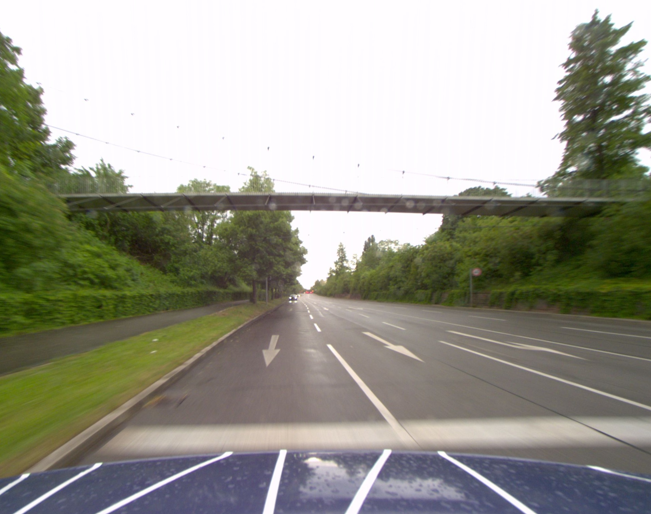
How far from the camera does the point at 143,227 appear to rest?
86.5 ft

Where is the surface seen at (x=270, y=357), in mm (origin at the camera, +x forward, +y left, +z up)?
(7732, 1499, -2643)

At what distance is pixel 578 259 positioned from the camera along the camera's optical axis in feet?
72.9

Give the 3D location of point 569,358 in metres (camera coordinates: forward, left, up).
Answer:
(8.19, -5.84, -2.54)

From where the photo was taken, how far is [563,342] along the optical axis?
10.5 metres

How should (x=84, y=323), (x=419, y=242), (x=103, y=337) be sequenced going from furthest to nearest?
(x=419, y=242)
(x=84, y=323)
(x=103, y=337)

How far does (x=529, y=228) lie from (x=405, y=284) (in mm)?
17214

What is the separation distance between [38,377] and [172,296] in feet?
46.8

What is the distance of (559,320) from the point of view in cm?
1721

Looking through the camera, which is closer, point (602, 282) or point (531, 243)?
point (602, 282)

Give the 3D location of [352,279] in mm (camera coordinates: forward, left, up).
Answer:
(73086, -5616, -5368)

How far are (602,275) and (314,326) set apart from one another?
51.3ft

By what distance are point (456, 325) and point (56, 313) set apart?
54.5 feet

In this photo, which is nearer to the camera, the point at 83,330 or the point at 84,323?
the point at 83,330

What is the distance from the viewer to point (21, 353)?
20.6ft

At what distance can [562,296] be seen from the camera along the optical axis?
1811cm

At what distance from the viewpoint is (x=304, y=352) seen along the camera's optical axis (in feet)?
28.3

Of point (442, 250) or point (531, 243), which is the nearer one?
point (531, 243)

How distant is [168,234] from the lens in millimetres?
26951

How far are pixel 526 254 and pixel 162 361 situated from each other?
78.4ft

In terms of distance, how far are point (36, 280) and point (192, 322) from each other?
5767 mm

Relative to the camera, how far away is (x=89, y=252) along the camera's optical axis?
46.1ft

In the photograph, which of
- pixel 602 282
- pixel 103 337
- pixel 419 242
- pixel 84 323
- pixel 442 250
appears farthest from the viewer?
pixel 419 242
